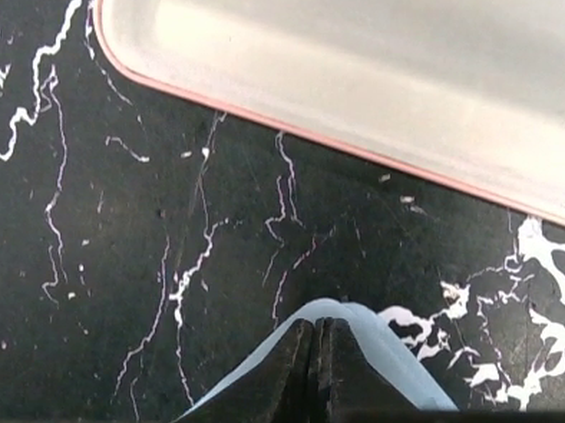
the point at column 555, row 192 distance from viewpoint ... 0.126 metres
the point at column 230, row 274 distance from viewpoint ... 0.156 metres
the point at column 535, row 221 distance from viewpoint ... 0.134 metres
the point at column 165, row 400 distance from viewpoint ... 0.166 metres
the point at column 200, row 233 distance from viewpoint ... 0.157 metres
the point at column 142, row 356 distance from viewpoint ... 0.166 metres
